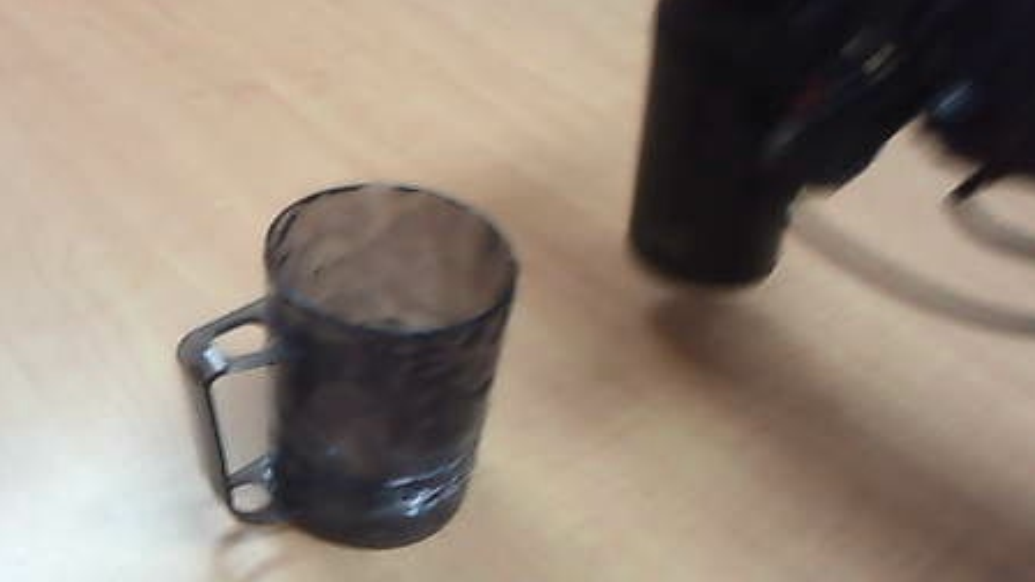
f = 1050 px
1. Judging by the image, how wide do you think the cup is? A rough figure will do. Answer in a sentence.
The real-world width of the cup is close to 0.09 meters.
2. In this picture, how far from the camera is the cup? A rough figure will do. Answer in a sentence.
From the viewpoint of this photo, the cup is 0.29 meters away.
